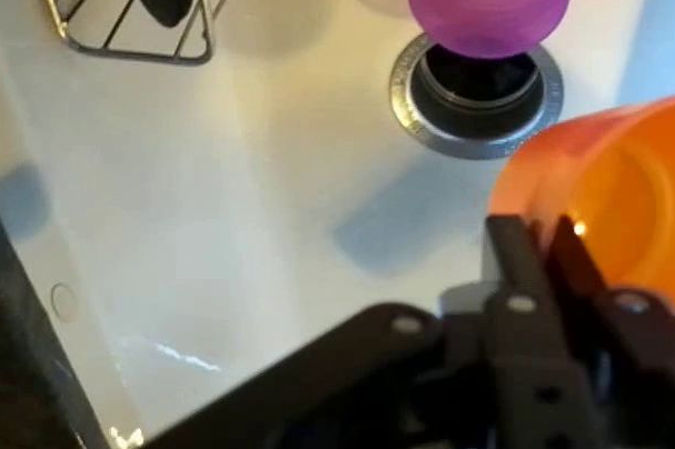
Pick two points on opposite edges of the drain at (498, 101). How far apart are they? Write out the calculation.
Actual span ≈ 11.3 cm
Edge pixels: (390, 91), (559, 108)
Span in the image = √((559 − 390)² + (108 − 91)²) = 170 px
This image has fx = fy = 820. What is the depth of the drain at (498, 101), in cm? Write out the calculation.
Depth = focal length × actual span / span in the image = 820 × 11.3 / 170 = 54.5 cm
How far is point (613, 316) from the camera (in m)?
0.126
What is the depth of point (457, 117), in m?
0.565
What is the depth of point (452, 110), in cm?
56.2
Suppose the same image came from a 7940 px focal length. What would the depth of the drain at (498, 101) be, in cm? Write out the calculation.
Depth = focal length × actual span / span in the image = 7940 × 11.3 / 170 = 527.8 cm
